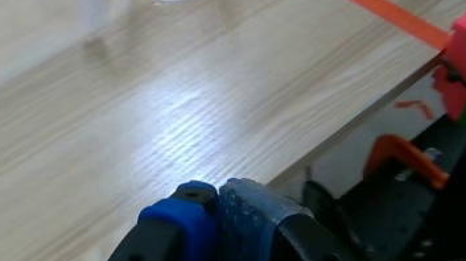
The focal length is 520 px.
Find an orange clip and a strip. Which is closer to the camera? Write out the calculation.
Orange clip: at (388, 146), depth ≈ 58.6 cm
Strip: at (391, 12), depth ≈ 39.9 cm
Compare the depths: 39.9 < 58.6
Closer to the camera: strip
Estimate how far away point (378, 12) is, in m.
0.401
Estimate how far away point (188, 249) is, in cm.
10.9
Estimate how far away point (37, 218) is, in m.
0.328
